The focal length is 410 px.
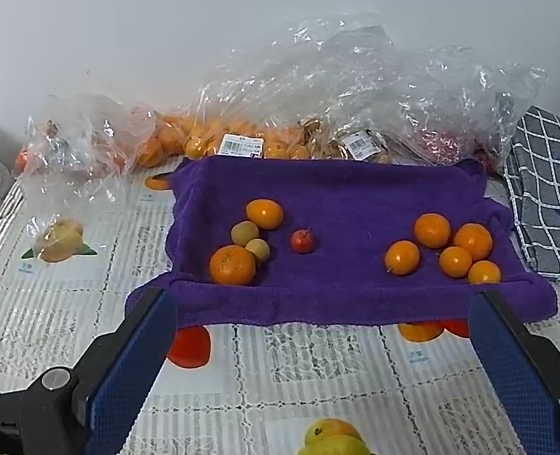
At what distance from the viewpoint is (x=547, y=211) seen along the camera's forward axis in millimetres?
451

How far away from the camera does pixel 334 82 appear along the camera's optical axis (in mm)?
551

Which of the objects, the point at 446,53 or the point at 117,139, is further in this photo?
the point at 117,139

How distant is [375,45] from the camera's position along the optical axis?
54.5cm

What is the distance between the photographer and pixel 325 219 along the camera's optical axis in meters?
0.46

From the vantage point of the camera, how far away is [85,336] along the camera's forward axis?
0.32 metres

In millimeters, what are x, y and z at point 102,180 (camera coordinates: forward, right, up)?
(463, -215, 51)

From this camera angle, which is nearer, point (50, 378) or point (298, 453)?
point (50, 378)

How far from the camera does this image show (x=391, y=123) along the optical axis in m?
0.53

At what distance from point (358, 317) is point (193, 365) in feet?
0.47

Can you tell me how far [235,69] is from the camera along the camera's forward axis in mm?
541

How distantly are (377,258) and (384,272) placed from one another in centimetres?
1.9

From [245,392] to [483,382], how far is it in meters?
0.19

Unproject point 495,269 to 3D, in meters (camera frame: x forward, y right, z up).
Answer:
(0.362, 0.207, -0.045)

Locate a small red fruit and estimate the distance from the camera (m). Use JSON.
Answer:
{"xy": [302, 241], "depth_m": 0.407}

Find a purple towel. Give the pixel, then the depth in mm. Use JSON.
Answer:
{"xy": [351, 213], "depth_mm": 468}

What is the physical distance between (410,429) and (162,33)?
561 millimetres

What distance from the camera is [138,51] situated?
537 millimetres

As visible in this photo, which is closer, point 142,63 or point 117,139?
point 117,139
